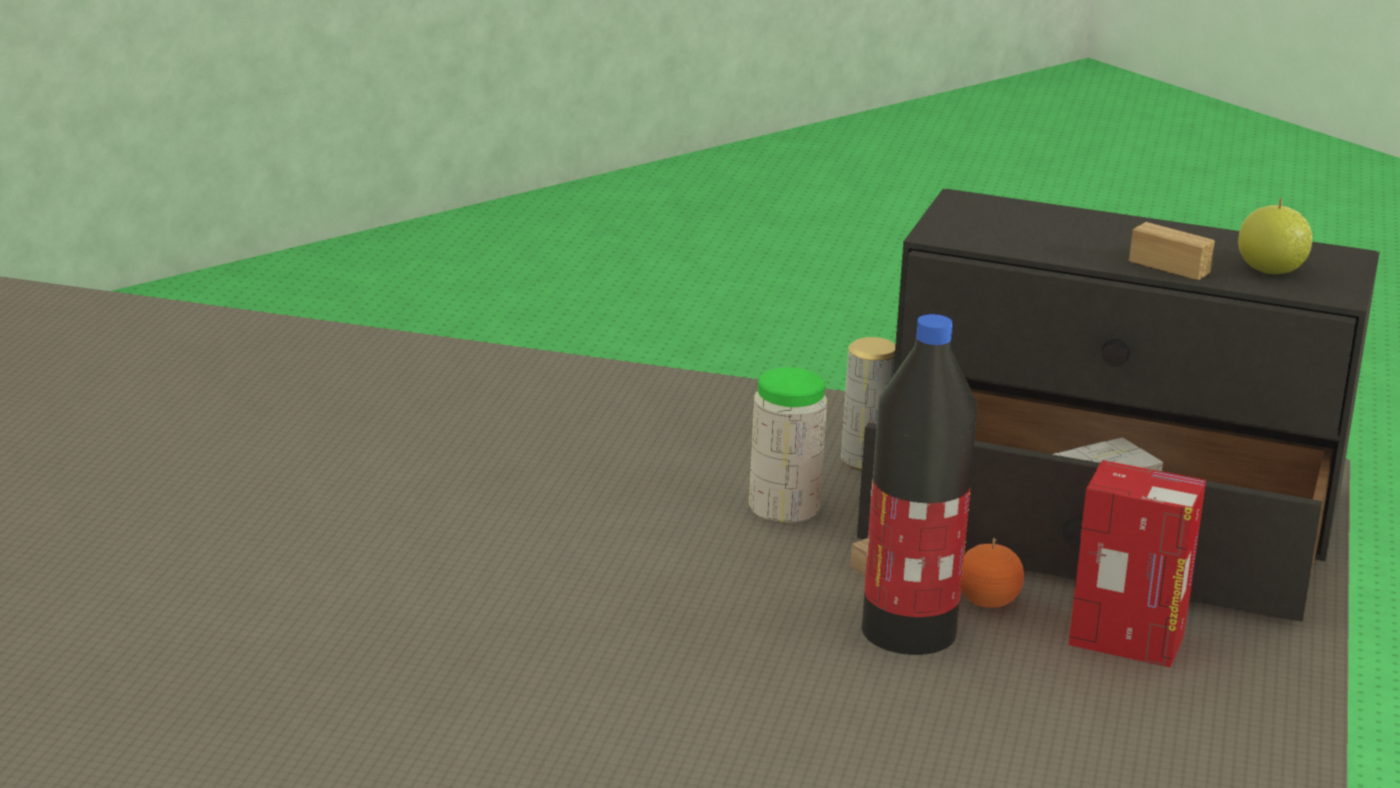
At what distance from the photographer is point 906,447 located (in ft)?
6.946

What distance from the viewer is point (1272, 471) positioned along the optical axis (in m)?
2.404

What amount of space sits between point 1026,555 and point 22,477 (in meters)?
1.013

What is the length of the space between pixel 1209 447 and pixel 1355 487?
5.246ft

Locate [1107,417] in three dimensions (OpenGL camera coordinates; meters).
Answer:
(0.411, -0.024, -2.438)

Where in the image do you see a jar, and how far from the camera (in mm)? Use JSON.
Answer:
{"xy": [787, 445], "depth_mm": 2380}

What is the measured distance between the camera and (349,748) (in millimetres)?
2025

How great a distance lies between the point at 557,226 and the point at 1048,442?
2.507 m

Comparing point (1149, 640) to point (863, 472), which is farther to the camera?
point (863, 472)

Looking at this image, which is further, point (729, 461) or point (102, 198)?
point (102, 198)

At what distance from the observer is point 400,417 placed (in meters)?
2.617

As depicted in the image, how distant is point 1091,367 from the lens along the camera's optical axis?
2381 mm

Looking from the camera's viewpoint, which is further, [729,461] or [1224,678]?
[729,461]

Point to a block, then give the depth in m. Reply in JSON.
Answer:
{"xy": [1171, 251], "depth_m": 2.344}

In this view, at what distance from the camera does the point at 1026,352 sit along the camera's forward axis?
2397 millimetres

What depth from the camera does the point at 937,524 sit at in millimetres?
2145

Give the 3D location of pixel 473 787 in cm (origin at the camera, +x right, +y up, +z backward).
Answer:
(-18.5, -32.2, -197.9)

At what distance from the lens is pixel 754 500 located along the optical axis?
2.426 metres

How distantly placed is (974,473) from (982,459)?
1.7 cm
